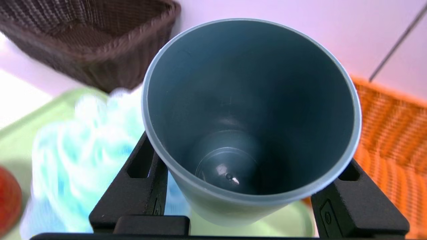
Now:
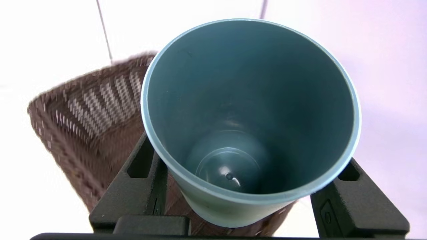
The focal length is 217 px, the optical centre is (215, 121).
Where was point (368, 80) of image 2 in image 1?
out of view
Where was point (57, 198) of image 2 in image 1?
[2, 78]
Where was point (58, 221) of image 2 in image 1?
[7, 88]
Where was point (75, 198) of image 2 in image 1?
[18, 76]
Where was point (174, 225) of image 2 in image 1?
on the gripper
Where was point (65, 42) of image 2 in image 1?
out of view
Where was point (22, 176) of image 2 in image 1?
out of view
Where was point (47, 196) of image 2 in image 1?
out of view
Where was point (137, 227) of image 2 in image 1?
on the gripper
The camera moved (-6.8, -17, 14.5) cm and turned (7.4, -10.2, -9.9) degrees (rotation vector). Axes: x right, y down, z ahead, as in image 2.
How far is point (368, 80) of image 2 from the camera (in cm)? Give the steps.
Match in image 1: out of view, so can't triangulate
Depth by eye ≈ 22.5 cm
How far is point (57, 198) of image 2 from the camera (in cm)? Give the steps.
Match in image 1: (2, 78)
Lens distortion: small
With the camera's turn undone = (2, 78) rotated by (-7.4, 10.2, 9.9) degrees = (77, 83)
Parallax in y = 83 - 198 = -115 px
Pixels from centre = 83 - 121 = -38 px
Depth = (focal length · move down - pixels from centre · move ahead) / parallax = (217 · (-17) - (-38) · 14.5) / (-115) = (-3689 - (-551)) / (-115) = -3138 / (-115) = 27.3 cm
